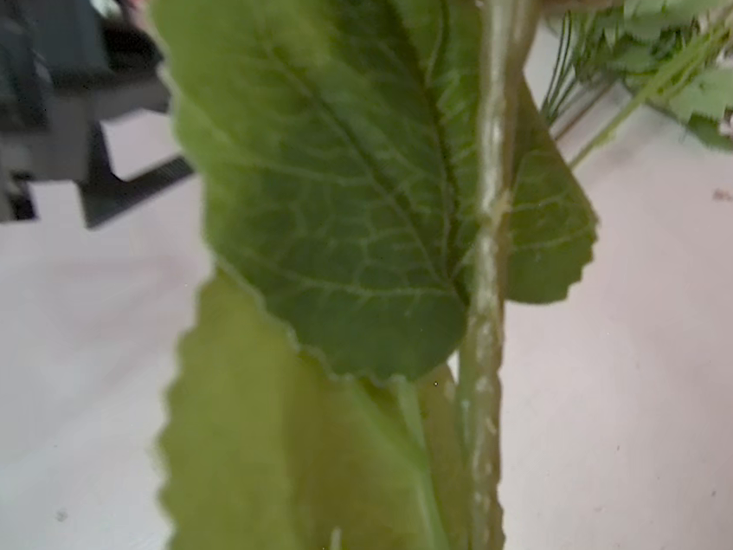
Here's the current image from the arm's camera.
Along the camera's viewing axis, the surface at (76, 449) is 33 cm out.
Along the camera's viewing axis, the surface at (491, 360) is 8 cm out.
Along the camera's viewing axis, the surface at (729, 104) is 34 cm out.
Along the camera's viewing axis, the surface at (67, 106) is 16 cm out.
